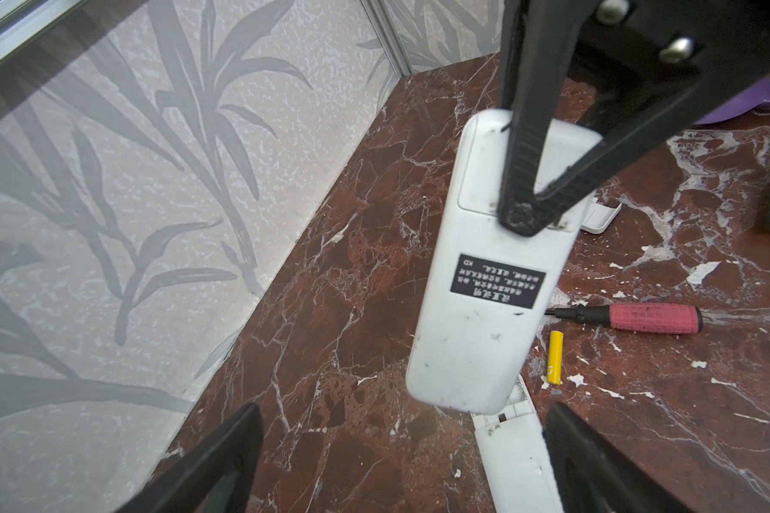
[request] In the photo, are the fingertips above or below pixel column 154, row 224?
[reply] Below.
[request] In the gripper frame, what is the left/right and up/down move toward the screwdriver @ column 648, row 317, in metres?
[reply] 0.194 m to the right / 0.054 m down.
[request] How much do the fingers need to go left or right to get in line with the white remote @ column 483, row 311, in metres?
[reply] 0.036 m to the right.
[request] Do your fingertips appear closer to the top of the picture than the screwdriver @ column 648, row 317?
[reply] No.
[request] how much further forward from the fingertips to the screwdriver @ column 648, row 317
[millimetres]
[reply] About 117 mm.
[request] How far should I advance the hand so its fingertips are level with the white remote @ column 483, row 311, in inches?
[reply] About 1.6 in.
